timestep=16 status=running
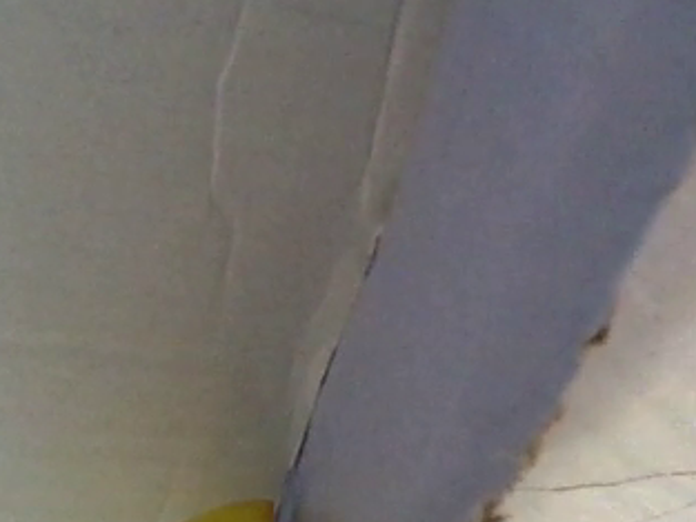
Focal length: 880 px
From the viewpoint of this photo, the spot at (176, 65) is 0.070 m away.
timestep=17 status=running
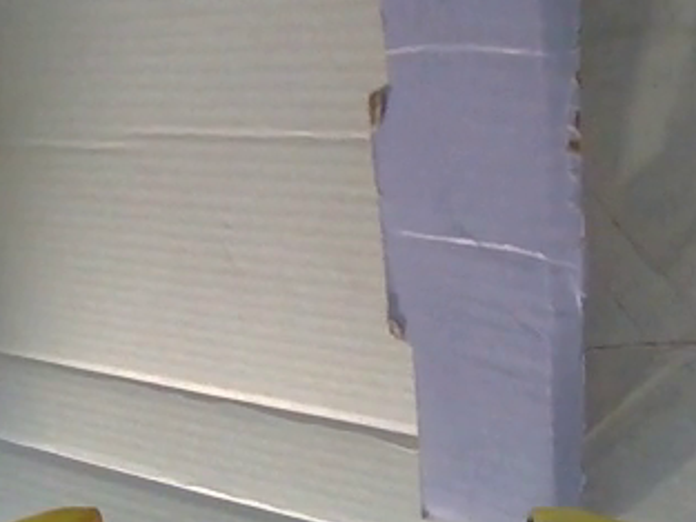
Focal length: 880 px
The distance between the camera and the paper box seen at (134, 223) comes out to 0.229 m.
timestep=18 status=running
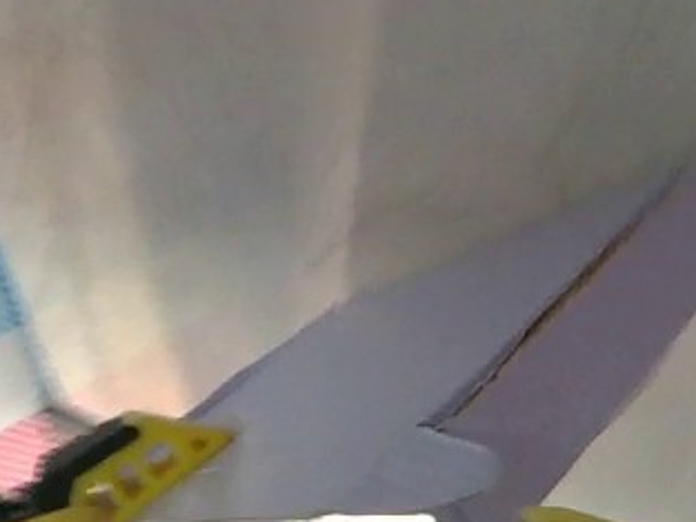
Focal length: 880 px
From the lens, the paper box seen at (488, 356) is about 0.214 m away.
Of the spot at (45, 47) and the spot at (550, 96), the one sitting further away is the spot at (45, 47).
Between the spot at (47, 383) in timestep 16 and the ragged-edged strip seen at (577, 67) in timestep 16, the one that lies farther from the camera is the spot at (47, 383) in timestep 16.
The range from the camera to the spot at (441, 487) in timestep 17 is 0.169 m.
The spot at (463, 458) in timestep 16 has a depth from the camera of 0.057 m.
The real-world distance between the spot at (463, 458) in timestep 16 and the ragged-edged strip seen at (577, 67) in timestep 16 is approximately 0.025 m.
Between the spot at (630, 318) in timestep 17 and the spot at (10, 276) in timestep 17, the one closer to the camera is the spot at (630, 318) in timestep 17.
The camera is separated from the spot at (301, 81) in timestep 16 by 0.071 m.
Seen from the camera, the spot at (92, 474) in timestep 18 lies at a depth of 0.266 m.
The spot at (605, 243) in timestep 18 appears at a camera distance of 0.243 m.
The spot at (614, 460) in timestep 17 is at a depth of 0.189 m.
